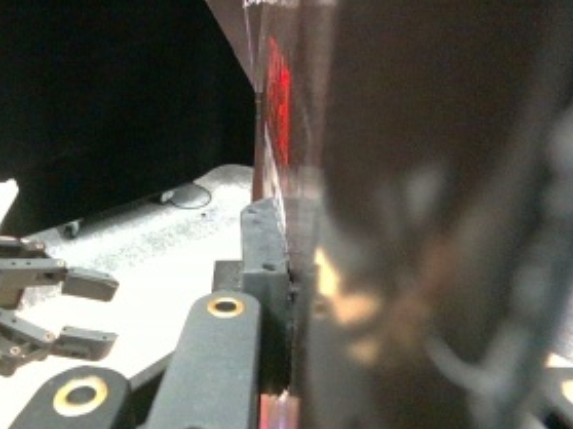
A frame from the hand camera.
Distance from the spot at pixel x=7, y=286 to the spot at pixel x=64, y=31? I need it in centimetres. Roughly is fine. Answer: About 111 cm, straight-line.
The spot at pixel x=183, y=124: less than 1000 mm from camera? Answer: no
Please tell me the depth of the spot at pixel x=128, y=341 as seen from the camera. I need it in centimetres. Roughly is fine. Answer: Somewhere near 43 cm.
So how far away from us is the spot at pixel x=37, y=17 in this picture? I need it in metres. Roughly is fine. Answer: Maybe 1.10 m.
